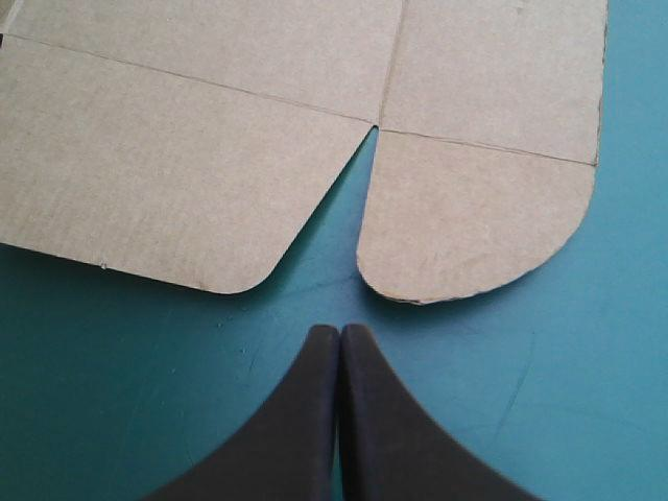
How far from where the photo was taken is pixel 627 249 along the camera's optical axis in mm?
220

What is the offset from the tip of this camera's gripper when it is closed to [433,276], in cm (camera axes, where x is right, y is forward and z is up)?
(3.8, 8.0, 1.3)

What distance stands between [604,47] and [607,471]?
193 mm

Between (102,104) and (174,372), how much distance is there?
0.418 feet

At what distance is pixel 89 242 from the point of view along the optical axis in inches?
8.40

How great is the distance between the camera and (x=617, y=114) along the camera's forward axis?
0.243 meters

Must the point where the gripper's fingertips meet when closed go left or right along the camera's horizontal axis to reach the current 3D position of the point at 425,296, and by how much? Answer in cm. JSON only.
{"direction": "right", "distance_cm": 3.4}

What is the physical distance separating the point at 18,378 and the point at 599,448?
228 millimetres

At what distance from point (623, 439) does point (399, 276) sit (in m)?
0.102

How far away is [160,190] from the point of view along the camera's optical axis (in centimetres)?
22.5

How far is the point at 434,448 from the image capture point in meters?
0.072

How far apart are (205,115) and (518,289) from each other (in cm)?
16.0

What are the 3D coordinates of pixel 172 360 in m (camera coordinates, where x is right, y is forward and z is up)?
(-0.065, 0.211, -0.055)

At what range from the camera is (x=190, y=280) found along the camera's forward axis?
8.24 inches

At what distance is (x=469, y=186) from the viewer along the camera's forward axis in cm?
22.7

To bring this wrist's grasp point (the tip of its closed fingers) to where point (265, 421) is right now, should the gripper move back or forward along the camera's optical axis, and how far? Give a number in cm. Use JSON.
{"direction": "back", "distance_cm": 4.4}

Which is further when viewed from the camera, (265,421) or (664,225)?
(664,225)

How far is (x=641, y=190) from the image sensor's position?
0.750 feet

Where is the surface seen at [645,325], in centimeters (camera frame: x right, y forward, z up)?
(12.5, 20.8, -4.0)

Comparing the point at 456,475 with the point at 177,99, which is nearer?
the point at 456,475

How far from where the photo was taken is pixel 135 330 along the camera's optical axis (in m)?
0.215

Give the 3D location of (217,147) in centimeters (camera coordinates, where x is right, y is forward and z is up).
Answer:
(-5.3, 23.6, 3.6)

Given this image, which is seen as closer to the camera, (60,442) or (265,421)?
(265,421)

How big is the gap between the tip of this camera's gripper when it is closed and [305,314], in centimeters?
9.4

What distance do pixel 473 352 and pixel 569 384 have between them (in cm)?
3.8
